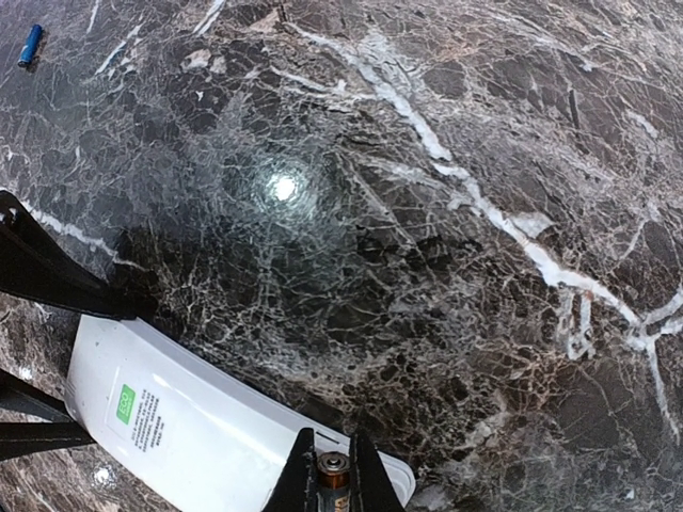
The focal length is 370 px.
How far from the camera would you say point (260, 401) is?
108mm

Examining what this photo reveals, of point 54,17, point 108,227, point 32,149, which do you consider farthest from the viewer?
point 54,17

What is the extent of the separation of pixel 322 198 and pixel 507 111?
0.07 m

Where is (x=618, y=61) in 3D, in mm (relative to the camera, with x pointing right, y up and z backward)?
(117, 80, -103)

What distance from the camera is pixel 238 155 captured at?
132 millimetres

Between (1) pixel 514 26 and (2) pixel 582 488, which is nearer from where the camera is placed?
(2) pixel 582 488

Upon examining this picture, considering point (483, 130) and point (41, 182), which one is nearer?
point (483, 130)

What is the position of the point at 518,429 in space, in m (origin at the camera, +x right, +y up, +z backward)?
(0.060, -0.055, -0.098)

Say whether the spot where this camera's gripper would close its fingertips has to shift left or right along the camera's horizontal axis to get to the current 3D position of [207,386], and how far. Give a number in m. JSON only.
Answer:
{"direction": "left", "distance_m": 0.039}

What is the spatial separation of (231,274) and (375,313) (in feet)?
0.17

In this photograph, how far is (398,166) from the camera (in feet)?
0.39

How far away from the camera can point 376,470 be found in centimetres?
6.9

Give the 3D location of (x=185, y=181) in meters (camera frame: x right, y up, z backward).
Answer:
(-0.059, 0.030, -0.137)

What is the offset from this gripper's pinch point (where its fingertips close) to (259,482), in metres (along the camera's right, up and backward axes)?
(-0.022, -0.017, -0.003)

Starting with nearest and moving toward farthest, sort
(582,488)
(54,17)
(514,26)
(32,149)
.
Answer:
(582,488) → (514,26) → (32,149) → (54,17)

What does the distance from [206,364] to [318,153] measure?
0.08 meters

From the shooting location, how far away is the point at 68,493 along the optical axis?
0.14 meters

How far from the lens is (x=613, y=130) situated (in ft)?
0.33

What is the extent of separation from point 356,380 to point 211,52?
15.1 centimetres

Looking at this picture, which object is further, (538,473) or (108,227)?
(108,227)

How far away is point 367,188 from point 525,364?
0.252ft

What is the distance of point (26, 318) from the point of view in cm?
15.5

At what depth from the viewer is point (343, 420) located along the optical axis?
0.11 metres

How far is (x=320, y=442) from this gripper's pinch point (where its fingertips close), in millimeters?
9

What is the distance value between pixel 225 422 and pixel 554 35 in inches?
7.35

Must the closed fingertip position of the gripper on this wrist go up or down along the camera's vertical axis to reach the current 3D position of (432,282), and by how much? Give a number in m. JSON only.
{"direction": "up", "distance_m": 0.044}

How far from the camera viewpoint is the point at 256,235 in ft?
0.41
